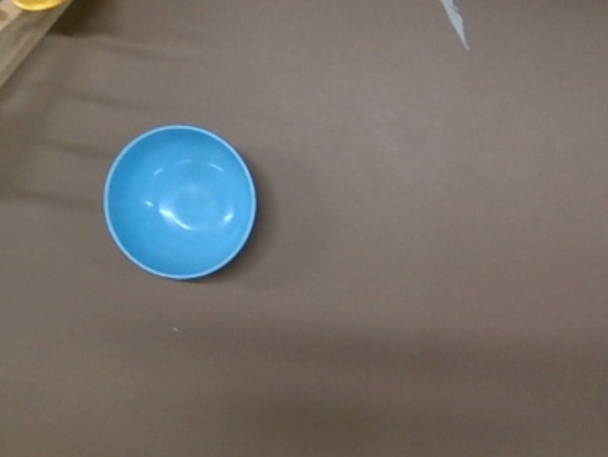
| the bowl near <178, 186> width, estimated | 132 mm |
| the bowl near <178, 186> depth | 583 mm |
